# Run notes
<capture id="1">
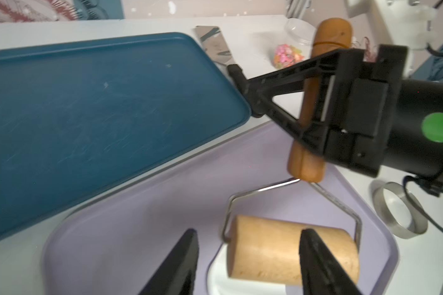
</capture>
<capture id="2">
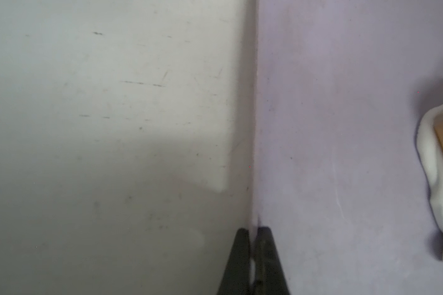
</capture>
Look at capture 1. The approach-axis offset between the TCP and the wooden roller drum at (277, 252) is 2.6 centimeters.
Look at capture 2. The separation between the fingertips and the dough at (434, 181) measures 10.7 centimeters.
